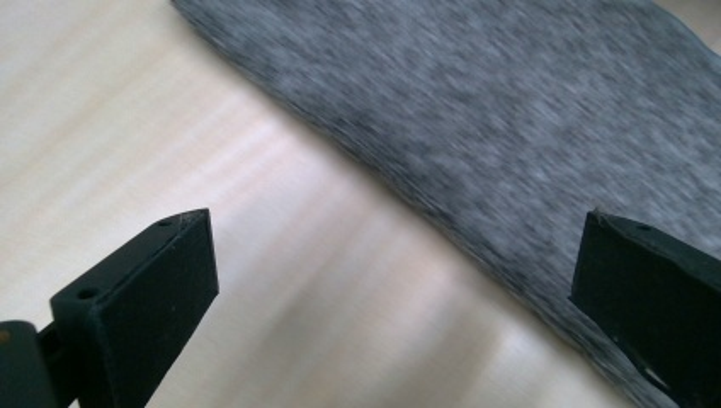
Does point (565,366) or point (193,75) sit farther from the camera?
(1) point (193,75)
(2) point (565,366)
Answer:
1
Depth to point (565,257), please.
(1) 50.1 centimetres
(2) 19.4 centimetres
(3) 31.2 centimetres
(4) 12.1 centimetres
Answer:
4
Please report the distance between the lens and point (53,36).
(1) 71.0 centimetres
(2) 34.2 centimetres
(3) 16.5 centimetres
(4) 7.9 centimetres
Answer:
3
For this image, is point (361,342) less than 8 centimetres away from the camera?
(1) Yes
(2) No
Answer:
2
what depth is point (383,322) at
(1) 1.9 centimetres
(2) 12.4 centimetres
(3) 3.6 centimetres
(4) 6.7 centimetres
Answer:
2
